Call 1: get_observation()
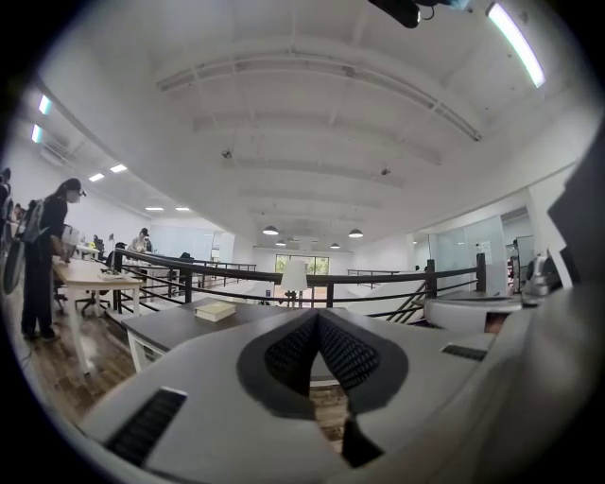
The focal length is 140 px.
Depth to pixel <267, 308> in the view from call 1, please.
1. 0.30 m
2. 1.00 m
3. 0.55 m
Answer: 2. 1.00 m
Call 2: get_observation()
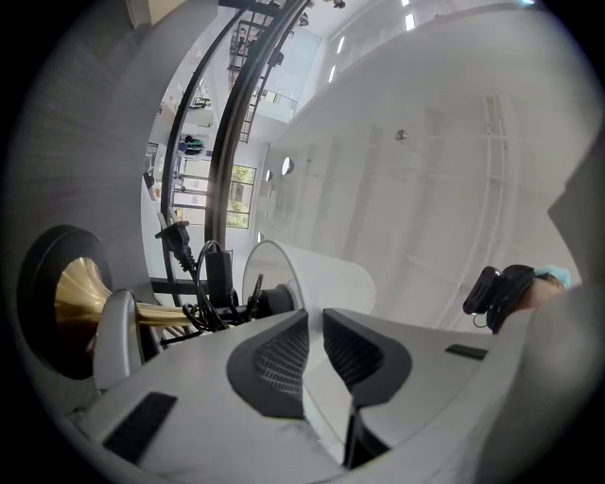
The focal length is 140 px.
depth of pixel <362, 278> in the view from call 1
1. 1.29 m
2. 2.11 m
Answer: 1. 1.29 m
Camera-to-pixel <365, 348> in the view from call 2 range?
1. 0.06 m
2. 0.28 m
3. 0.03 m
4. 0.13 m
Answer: 1. 0.06 m
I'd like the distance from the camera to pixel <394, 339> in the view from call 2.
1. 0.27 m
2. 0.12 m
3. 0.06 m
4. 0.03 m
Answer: 3. 0.06 m
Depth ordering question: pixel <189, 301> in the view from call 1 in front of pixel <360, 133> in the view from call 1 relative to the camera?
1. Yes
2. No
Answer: 1. Yes
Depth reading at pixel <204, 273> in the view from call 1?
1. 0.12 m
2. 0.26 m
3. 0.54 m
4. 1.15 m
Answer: 4. 1.15 m
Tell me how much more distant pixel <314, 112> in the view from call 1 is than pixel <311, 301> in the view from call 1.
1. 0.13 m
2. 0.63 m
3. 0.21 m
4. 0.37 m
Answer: 2. 0.63 m
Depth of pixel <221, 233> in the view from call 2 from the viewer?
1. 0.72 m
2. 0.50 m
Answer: 2. 0.50 m
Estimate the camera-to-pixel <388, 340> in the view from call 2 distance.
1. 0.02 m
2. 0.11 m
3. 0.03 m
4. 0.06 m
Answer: 4. 0.06 m
